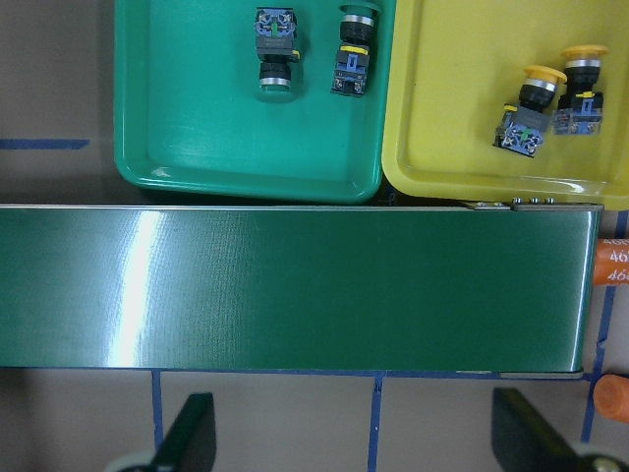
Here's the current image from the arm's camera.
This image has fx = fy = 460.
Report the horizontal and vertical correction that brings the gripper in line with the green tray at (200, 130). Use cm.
12.7 centimetres left, 12.8 centimetres up.

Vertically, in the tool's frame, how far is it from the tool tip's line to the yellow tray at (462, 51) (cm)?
20.1 centimetres up.

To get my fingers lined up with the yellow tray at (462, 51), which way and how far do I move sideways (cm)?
12.5 centimetres right.

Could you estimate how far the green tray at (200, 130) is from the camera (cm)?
Approx. 44.7 centimetres.

